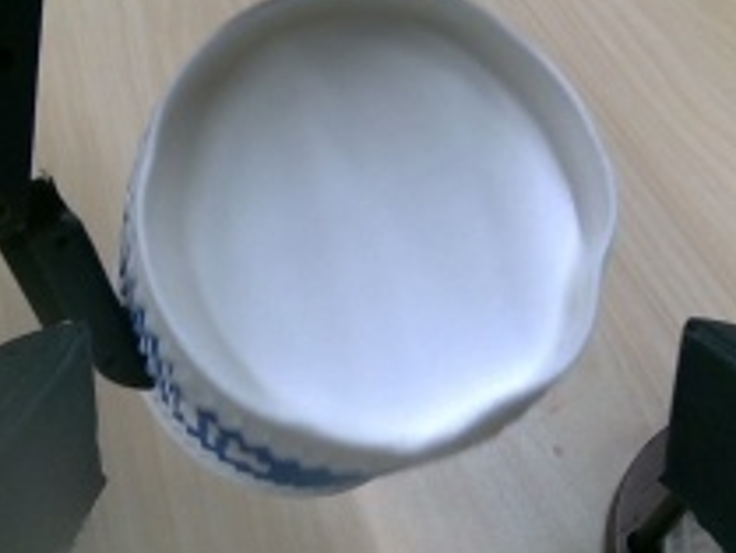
Query: Compute the depth of point (491, 410) in camera coordinates. [m] Digits only.
Result: 0.093
Query: i need the depth for point (540, 230)
[m] Digits only.
Result: 0.103
Query: How much distance separates the camera from point (371, 125)? [m] Digits only.
Result: 0.101
Query: Need the camera-distance difference: point (470, 463) minus point (51, 241). [m] Digits only.
Result: 0.125
Query: Range to point (15, 184)? [m] Digits only.
Result: 0.115
Query: I want to know how far point (72, 318) is from the camera. [m] Digits only.
Result: 0.130
Query: How far is point (371, 125) away from point (470, 463)? [m] Digits only.
Result: 0.170
Query: how far is it point (540, 230) to point (72, 318)
[m] Digits only.
Result: 0.080
